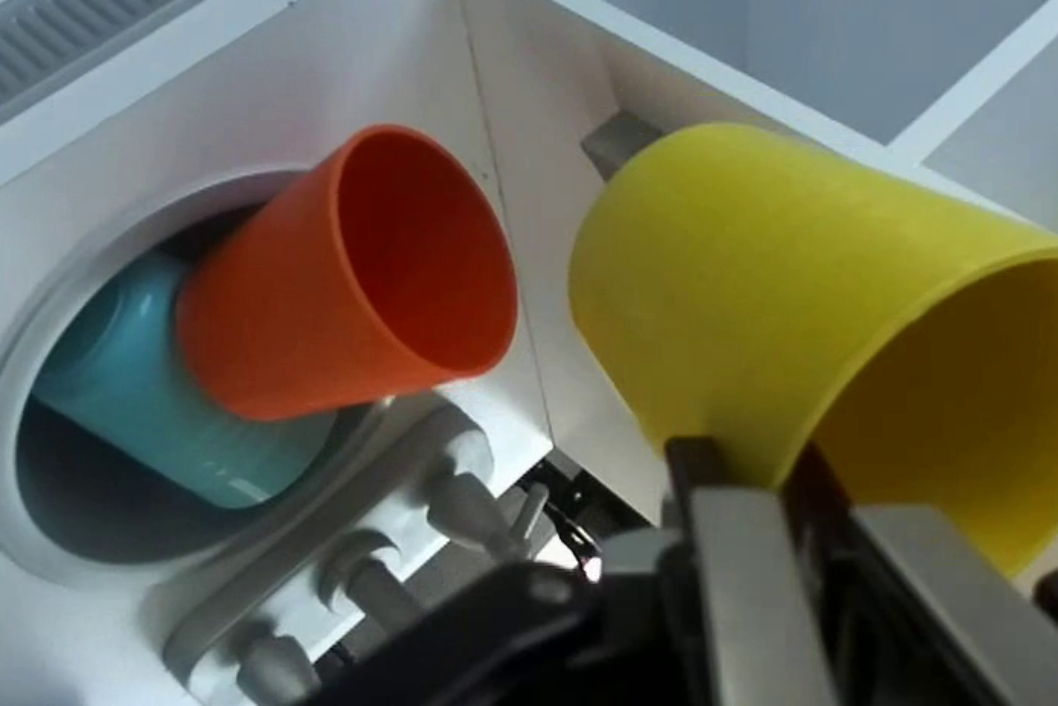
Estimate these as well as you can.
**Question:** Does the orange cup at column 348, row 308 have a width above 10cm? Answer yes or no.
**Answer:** no

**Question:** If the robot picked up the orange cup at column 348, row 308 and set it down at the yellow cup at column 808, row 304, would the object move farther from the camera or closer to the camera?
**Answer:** closer

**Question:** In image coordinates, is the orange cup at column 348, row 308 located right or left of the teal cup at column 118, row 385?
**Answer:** right

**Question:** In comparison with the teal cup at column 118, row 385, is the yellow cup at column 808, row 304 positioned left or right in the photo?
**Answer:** right

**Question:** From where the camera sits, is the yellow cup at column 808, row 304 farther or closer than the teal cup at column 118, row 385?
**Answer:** closer

